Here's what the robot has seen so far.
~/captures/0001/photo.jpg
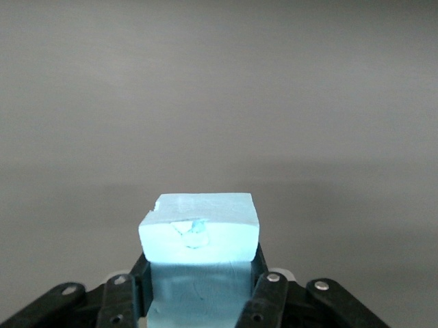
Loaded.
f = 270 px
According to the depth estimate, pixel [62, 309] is 97 millimetres from the camera.
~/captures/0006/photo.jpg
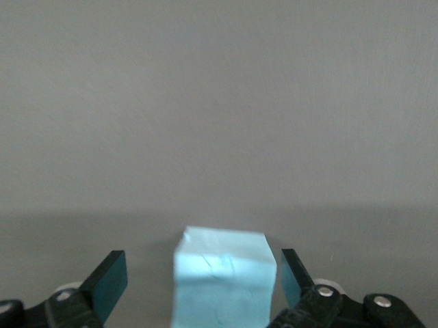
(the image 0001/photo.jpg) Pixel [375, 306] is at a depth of 486 millimetres.
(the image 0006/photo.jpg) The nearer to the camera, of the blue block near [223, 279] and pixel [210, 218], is the blue block near [223, 279].
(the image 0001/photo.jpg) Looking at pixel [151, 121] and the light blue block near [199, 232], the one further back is pixel [151, 121].
